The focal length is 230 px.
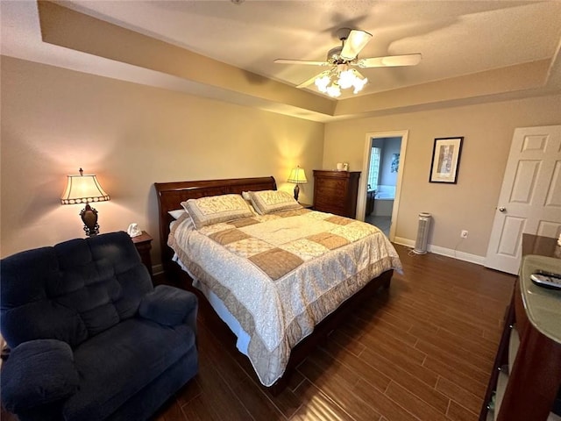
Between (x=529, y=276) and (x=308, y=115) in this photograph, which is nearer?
(x=529, y=276)

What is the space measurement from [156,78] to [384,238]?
306 cm

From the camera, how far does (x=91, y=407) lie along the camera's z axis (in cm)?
104

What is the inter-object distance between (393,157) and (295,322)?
7218 mm

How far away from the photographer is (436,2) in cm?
163

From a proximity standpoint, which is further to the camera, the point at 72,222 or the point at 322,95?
the point at 322,95

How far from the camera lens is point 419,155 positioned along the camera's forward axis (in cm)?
398

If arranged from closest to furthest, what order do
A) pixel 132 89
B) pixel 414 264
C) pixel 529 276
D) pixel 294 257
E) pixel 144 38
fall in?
pixel 529 276 < pixel 294 257 < pixel 144 38 < pixel 132 89 < pixel 414 264

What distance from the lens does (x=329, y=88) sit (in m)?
2.24

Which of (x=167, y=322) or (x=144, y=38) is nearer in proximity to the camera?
(x=167, y=322)

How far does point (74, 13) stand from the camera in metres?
1.81

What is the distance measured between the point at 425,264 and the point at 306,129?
10.7 ft

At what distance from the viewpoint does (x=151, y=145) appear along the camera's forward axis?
279cm

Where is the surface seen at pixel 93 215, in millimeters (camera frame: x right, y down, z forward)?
(-1811, 47, 2223)

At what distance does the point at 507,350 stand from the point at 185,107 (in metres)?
3.65

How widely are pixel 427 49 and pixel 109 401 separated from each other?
3.63 meters

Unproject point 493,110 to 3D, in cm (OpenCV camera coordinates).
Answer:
(300, -141, 324)

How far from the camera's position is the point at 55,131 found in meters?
2.17

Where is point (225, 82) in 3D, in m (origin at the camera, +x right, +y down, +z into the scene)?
(-0.66, -1.55, 2.76)

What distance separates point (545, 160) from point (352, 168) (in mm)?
2677

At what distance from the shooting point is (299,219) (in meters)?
2.99

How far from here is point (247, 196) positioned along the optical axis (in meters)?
3.48

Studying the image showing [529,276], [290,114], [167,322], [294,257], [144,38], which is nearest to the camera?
[529,276]
